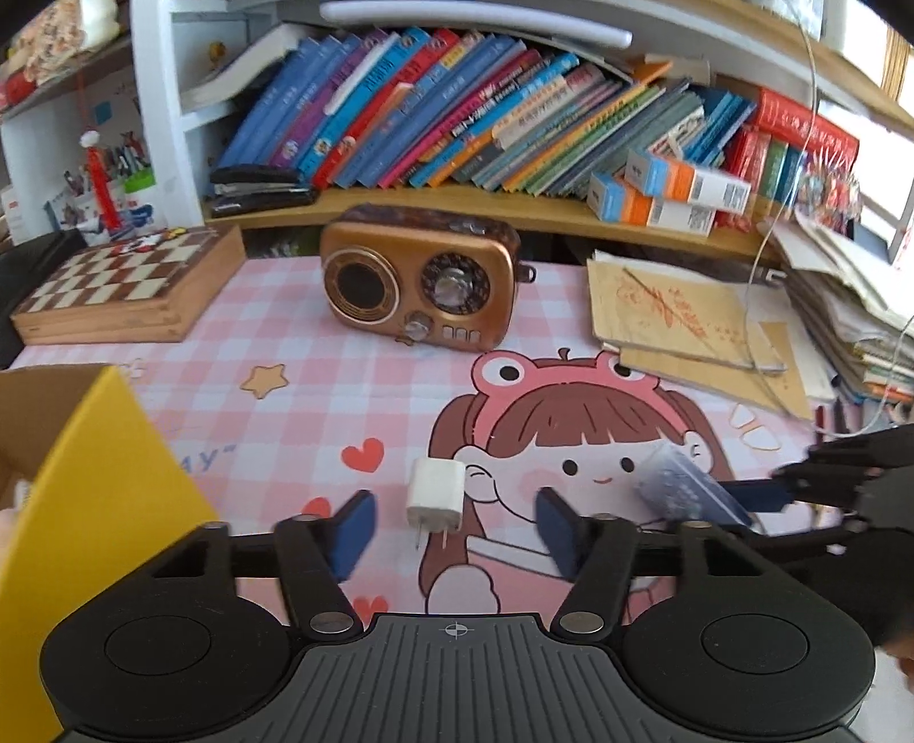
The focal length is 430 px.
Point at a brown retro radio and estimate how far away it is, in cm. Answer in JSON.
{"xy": [416, 287], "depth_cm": 27.5}
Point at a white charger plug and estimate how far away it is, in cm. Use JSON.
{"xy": [437, 494], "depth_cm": 19.6}
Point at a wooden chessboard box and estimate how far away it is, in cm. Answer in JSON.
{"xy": [120, 287], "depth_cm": 29.0}
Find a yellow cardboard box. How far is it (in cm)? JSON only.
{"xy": [97, 474], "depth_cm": 10.5}
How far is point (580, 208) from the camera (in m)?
0.427
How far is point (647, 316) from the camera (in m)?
0.333
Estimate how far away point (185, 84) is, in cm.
29.3
